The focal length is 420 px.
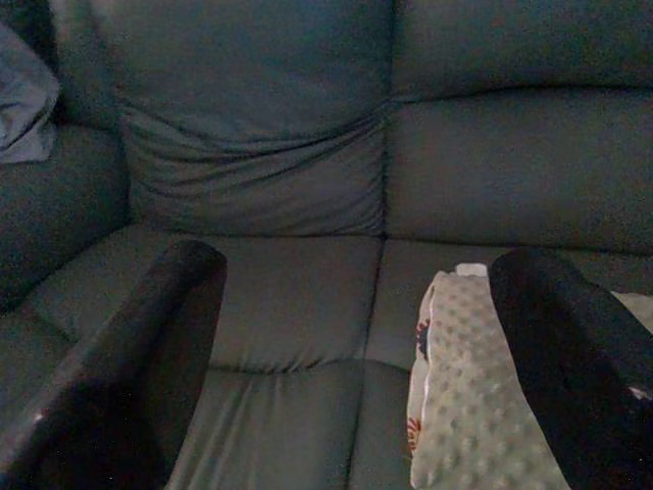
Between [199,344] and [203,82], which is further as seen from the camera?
[203,82]

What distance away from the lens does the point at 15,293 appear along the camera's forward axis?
0.627 meters

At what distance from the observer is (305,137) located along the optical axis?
70.3cm

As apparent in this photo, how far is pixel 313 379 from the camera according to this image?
493 mm

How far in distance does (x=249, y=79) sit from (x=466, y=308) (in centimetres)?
48.5

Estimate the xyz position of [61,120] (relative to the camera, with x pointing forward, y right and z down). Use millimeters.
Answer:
(850, -559, -259)

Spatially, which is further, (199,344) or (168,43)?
(168,43)

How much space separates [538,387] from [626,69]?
720 millimetres

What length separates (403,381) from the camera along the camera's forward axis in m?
0.484

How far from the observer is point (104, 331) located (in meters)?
0.064

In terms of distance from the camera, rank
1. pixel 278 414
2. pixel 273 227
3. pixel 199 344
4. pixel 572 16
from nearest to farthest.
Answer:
1. pixel 199 344
2. pixel 278 414
3. pixel 572 16
4. pixel 273 227

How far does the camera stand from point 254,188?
727mm

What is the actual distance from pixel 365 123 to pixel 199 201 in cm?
32.8

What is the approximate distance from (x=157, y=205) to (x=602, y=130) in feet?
2.512

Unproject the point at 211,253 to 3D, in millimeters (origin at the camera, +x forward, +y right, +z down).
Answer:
(92, -27, 2)

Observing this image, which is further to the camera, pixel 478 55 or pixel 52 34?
pixel 52 34

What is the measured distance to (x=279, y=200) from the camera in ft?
2.390

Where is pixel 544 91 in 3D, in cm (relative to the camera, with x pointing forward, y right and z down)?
(65.6, 34.2, -24.7)

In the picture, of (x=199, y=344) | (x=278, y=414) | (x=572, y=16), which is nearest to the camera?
(x=199, y=344)

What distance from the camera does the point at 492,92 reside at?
67.5 centimetres

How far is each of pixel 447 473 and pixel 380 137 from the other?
1.786 ft

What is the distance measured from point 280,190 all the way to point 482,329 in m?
0.418

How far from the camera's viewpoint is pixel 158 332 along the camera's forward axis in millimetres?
65
